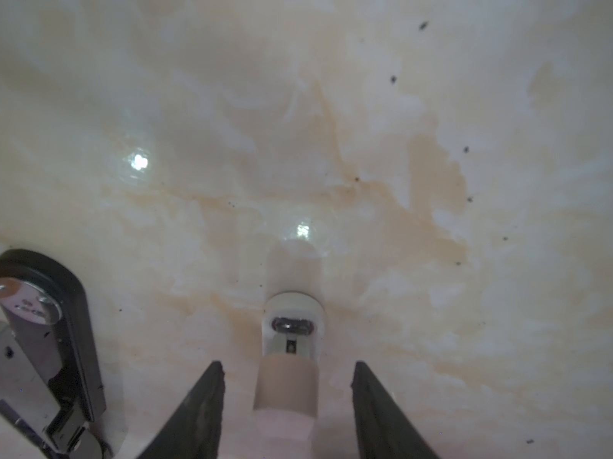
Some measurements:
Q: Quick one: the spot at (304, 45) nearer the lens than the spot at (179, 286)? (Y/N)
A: Y.
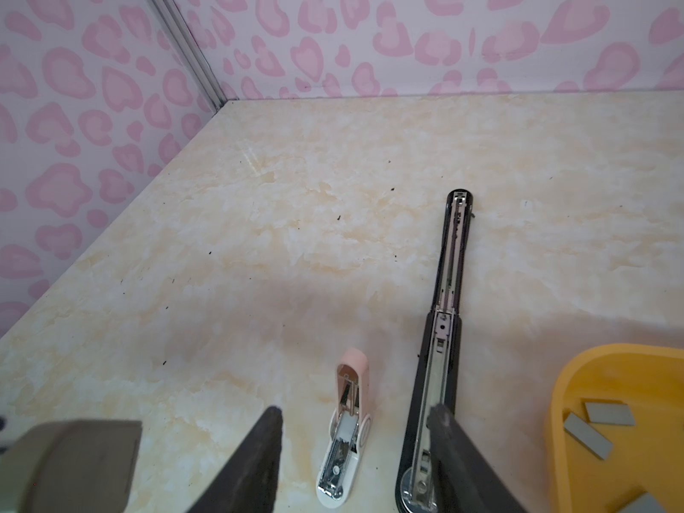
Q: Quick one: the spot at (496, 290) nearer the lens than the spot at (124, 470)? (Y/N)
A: N.
